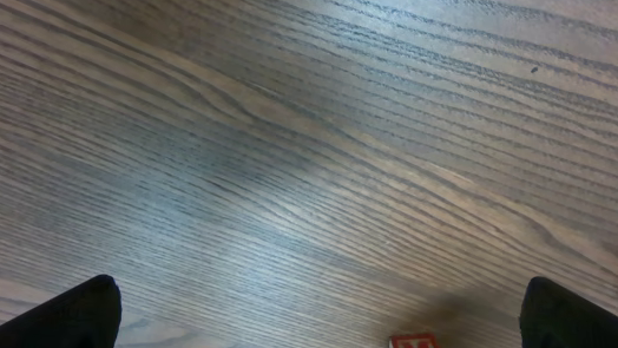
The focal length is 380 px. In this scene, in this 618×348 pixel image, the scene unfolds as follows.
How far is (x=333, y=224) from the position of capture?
0.219m

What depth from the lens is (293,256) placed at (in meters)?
0.226

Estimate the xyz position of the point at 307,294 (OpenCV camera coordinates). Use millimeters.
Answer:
(-1, 74, 240)

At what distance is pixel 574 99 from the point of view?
0.196 metres

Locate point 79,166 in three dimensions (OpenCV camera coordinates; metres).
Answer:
(-0.116, -0.004, 0.194)

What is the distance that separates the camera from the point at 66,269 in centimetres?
22.0

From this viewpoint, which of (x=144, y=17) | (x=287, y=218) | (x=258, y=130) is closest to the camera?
(x=144, y=17)

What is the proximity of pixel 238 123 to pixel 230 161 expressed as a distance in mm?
21

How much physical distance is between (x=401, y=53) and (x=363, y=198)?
0.079 metres

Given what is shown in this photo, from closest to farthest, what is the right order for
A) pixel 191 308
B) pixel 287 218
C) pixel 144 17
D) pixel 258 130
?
1. pixel 144 17
2. pixel 258 130
3. pixel 287 218
4. pixel 191 308

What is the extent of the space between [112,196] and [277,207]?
3.41 inches

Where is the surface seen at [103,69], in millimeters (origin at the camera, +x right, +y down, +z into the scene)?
(-94, -48, 175)

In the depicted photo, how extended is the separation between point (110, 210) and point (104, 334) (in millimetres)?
132

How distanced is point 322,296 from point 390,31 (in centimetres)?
16.0

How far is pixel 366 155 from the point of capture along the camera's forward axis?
20.2 centimetres

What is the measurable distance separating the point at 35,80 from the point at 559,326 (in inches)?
8.47

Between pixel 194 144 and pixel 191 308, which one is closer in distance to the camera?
pixel 194 144

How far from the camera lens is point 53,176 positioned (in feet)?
0.642

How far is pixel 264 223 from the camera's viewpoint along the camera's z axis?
21.6cm

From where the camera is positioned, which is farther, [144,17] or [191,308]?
[191,308]

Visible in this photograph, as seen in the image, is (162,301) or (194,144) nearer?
(194,144)

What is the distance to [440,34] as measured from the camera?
7.01 inches

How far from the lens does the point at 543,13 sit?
0.176m
